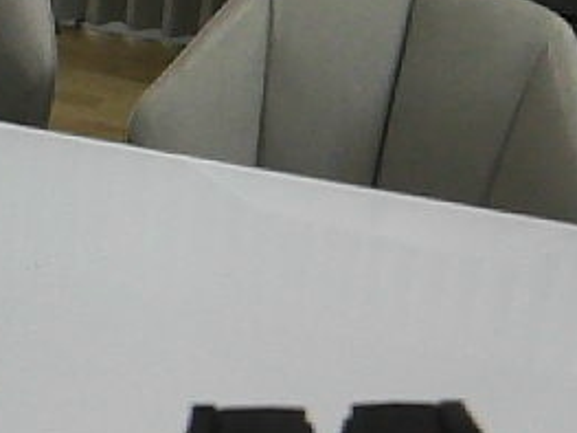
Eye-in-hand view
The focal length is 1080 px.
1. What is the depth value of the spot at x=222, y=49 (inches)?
About 42.2 in.
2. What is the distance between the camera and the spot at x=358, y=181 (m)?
About 1.113 m.
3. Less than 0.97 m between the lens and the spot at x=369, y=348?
Yes.
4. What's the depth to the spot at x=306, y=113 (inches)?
About 43.3 in.
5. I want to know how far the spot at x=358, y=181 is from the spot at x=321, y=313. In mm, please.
About 407 mm.
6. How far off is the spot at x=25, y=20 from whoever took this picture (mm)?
About 1159 mm.
